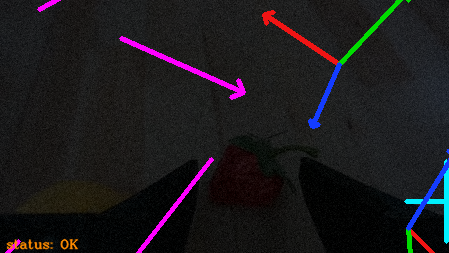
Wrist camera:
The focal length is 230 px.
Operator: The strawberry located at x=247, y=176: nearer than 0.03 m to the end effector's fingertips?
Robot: Yes
